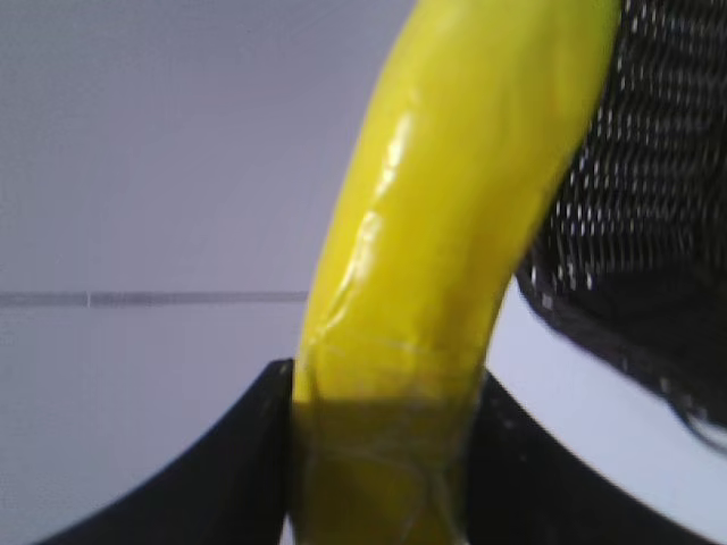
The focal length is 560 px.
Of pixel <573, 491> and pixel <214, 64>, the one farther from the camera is pixel <214, 64>.
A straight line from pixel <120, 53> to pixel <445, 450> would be 18 inches long.
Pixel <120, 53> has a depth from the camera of 18 inches.
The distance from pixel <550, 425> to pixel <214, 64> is 15 inches.
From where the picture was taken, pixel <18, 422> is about 17 inches away.
